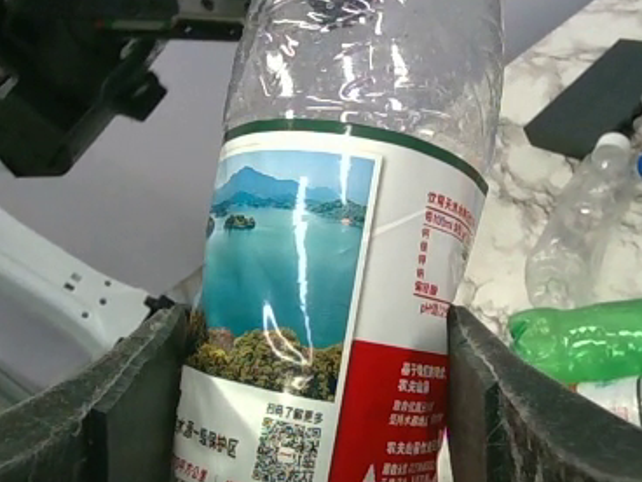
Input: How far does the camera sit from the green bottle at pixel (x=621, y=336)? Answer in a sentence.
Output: By my estimate, the green bottle at pixel (x=621, y=336) is 44.6 centimetres from the camera.
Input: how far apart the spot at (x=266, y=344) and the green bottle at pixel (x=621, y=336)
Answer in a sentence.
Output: Taking depth into account, the spot at (x=266, y=344) and the green bottle at pixel (x=621, y=336) are 39.5 centimetres apart.
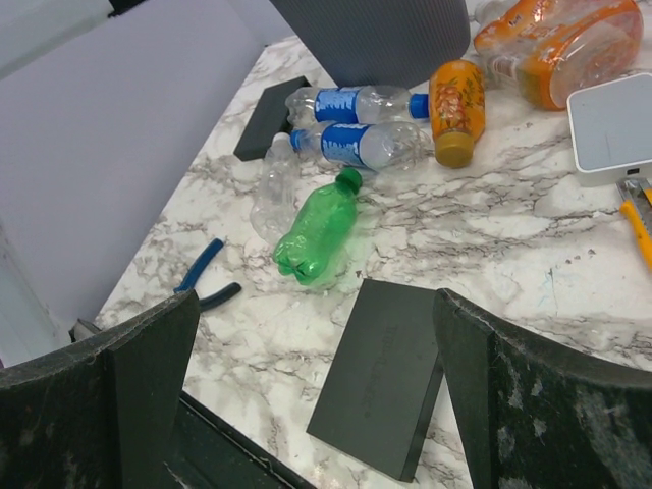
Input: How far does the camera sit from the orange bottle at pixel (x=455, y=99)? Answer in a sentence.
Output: By my estimate, the orange bottle at pixel (x=455, y=99) is 42.1 centimetres from the camera.
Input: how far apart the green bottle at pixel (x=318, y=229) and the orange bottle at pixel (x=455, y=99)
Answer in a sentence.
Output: Taking depth into account, the green bottle at pixel (x=318, y=229) and the orange bottle at pixel (x=455, y=99) are 20.2 centimetres apart.
